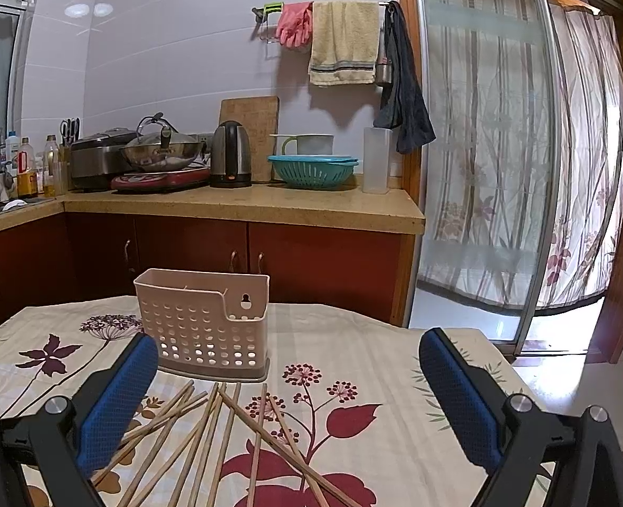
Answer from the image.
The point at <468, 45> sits 1.151 m from the camera.
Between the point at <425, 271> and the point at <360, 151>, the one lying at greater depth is the point at <425, 271>.
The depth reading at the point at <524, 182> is 1.249 m.
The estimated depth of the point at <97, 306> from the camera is 0.622 m.
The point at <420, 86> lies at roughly 1.064 m from the camera.
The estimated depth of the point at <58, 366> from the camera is 0.385 m.
